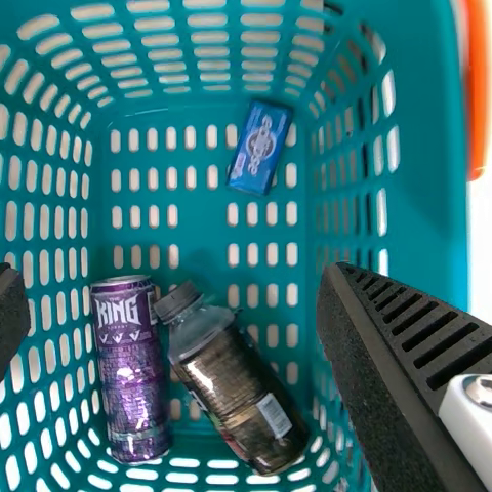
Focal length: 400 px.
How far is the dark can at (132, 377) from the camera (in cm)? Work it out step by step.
Actual span ≈ 15.3 cm
Endpoints: (120, 277), (143, 462)
Span in pixels = √((143 − 120)² + (462 − 277)²) = 186 px
Depth = focal length × actual span ÷ span in pixels = 400 × 15.3 ÷ 186 = 32.9 cm
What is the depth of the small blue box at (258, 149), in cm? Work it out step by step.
Actual span ≈ 8.0 cm
Endpoints: (245, 191), (273, 104)
Span in pixels = √((273 − 245)² + (191 − 104)²) = 91 px
Depth = focal length × actual span ÷ span in pixels = 400 × 8.0 ÷ 91 = 35.2 cm
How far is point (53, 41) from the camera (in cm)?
25.8
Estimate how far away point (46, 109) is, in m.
0.295
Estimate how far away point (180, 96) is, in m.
0.358
